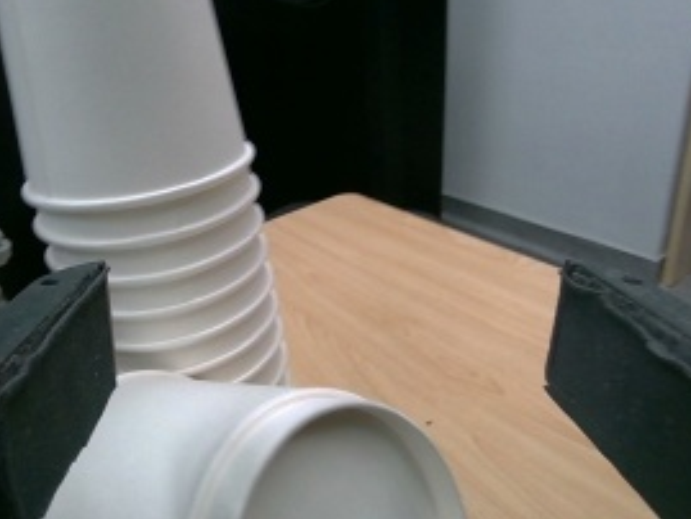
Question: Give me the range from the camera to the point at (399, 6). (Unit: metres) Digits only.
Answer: 1.538

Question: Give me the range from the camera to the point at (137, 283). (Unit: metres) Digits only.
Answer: 0.185

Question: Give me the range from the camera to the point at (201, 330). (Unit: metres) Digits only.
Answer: 0.201

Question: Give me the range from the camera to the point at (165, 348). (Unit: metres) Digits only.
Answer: 0.196

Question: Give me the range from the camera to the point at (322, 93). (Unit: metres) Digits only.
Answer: 1.723

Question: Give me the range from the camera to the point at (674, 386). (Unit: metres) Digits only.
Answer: 0.074

